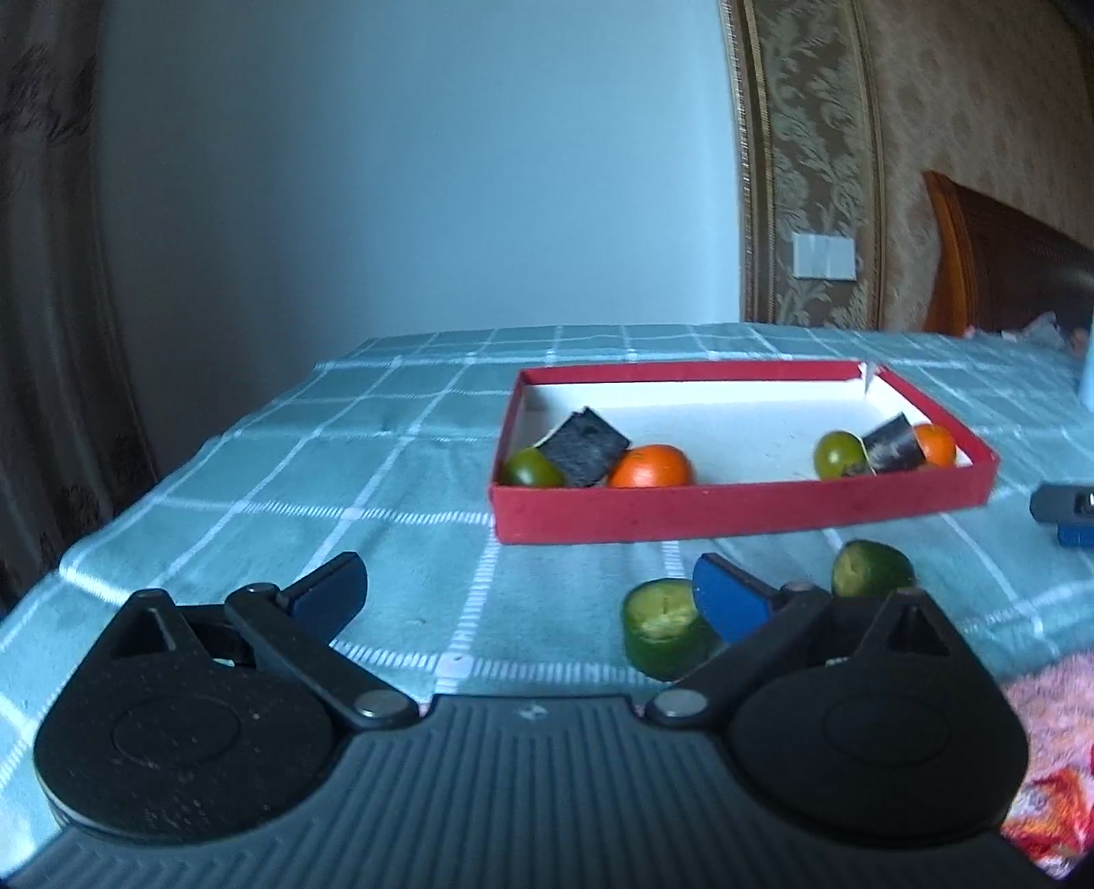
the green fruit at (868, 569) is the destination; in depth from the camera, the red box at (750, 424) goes closer
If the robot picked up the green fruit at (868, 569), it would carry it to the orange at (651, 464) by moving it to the left in the frame.
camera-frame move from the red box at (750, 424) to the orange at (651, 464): 10.7 centimetres to the left, 2.2 centimetres down and 12.1 centimetres back
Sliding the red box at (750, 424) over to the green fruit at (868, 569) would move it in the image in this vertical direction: down.
